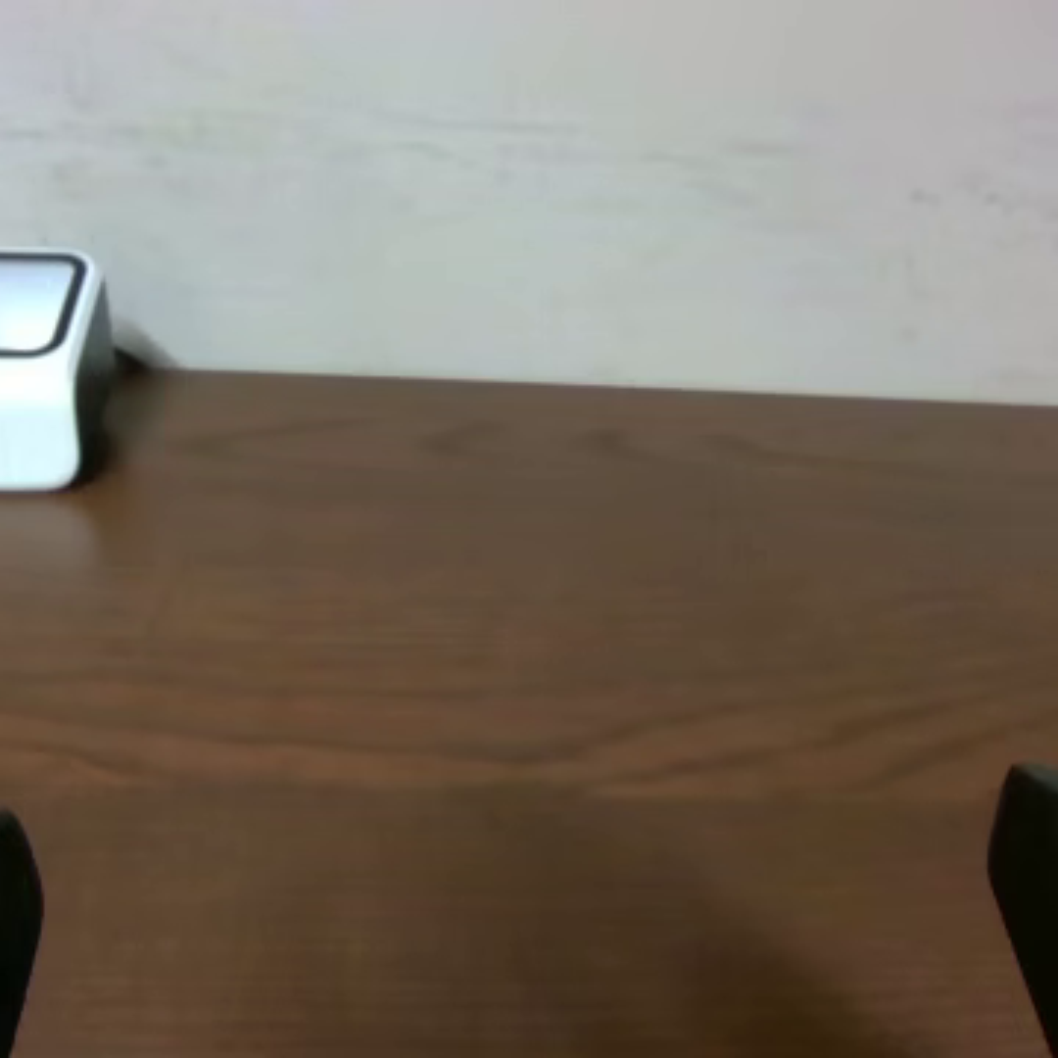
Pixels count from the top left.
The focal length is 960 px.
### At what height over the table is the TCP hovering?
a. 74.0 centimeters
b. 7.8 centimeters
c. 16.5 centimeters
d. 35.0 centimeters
c. 16.5 centimeters

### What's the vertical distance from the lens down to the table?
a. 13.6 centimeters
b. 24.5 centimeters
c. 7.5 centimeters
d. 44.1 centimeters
b. 24.5 centimeters

